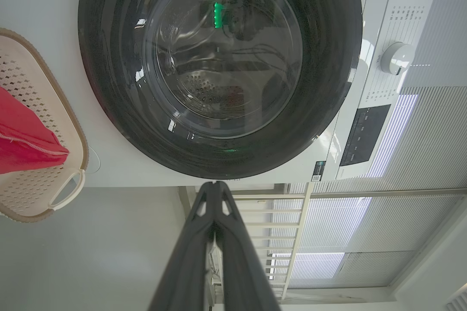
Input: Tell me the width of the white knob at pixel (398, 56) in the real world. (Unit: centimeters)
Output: 5.3 cm
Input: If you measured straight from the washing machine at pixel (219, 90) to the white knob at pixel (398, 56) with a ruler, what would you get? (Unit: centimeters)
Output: 35.7 cm
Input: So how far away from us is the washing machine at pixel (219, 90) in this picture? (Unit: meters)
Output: 0.473 m
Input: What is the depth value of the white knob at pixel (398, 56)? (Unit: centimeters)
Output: 39.2 cm
